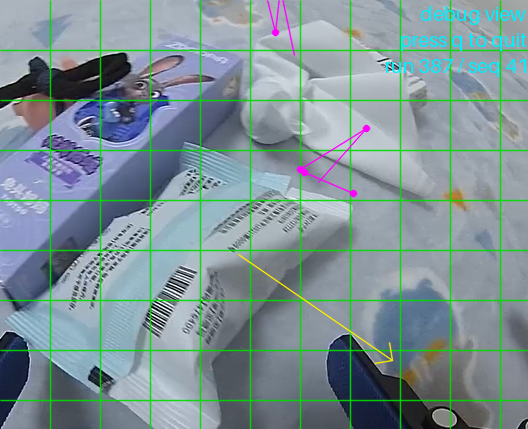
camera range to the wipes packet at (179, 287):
10 centimetres
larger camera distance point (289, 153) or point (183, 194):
point (289, 153)
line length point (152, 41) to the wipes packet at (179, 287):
20 centimetres
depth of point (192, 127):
16 centimetres
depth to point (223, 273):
10 centimetres
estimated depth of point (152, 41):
23 centimetres
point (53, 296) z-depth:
10 centimetres
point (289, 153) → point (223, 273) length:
10 centimetres
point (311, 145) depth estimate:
19 centimetres
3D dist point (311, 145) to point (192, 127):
6 centimetres
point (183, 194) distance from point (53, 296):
6 centimetres
